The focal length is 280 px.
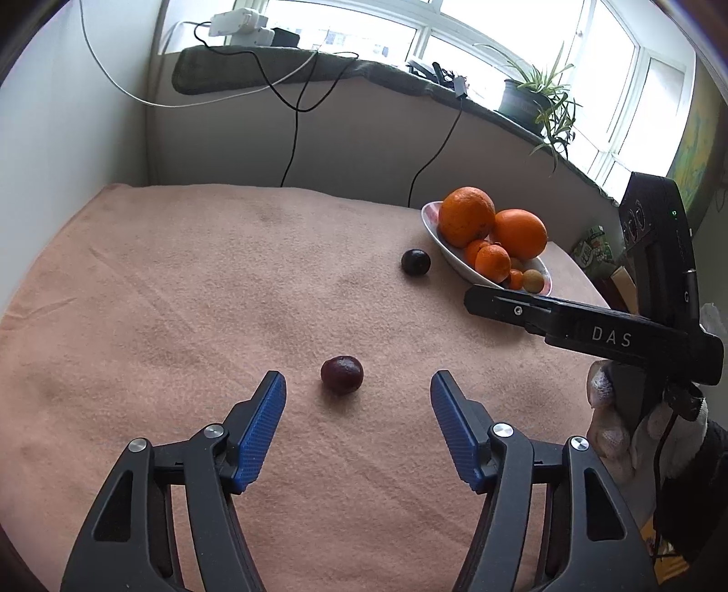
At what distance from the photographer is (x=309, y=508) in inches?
4.20

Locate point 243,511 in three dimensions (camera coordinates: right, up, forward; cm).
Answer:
(-5.4, -9.8, 9.6)

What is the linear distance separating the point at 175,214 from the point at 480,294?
28.9 centimetres

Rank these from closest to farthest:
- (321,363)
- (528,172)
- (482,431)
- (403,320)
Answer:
(482,431)
(321,363)
(403,320)
(528,172)

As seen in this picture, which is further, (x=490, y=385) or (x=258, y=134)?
(x=258, y=134)

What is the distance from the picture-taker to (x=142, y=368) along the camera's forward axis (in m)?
0.128

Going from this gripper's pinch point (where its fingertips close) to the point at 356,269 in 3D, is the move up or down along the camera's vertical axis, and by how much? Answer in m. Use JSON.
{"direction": "up", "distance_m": 0.064}

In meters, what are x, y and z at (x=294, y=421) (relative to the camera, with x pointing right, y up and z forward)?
(-0.035, -0.064, 0.138)

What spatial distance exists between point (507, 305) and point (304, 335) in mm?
128

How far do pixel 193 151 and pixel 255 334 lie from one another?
0.396 meters

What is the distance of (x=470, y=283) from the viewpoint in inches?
11.10

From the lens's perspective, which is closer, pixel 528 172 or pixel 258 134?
pixel 258 134

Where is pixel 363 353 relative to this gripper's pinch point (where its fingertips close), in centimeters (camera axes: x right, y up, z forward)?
(0.4, 0.1, 5.6)

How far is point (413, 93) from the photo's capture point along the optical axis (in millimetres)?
367

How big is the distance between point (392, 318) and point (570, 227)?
32.77 inches

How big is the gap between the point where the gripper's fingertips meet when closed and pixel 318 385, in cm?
3.8

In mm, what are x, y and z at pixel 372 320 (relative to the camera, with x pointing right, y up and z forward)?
(10, -13, 209)

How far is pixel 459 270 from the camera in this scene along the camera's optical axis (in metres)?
0.266

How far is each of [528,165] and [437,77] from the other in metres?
0.286

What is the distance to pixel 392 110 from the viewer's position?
38.6 cm

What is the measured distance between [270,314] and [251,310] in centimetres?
1.4

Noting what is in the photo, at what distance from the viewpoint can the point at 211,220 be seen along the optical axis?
0.243 m

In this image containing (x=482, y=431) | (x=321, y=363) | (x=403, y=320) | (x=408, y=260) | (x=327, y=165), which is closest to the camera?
(x=482, y=431)

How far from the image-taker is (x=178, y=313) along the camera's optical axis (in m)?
0.164

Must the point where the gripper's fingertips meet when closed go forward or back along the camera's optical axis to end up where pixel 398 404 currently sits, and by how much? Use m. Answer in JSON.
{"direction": "forward", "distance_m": 0.031}

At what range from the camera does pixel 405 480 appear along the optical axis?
0.127 meters
